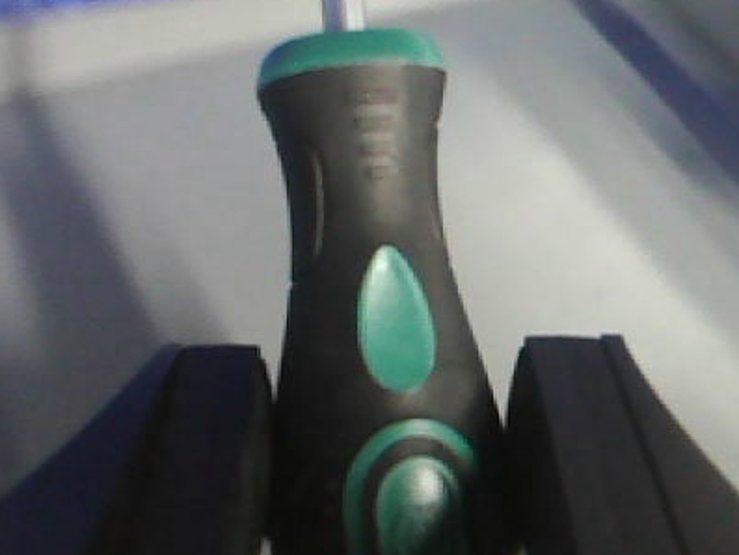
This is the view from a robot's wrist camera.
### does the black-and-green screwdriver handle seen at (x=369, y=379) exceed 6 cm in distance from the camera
yes

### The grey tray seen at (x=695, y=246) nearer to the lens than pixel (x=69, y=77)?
no

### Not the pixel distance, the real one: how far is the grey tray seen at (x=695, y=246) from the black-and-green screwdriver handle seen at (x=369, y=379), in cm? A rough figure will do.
20 cm

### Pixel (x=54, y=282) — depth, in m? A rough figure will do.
0.21 m

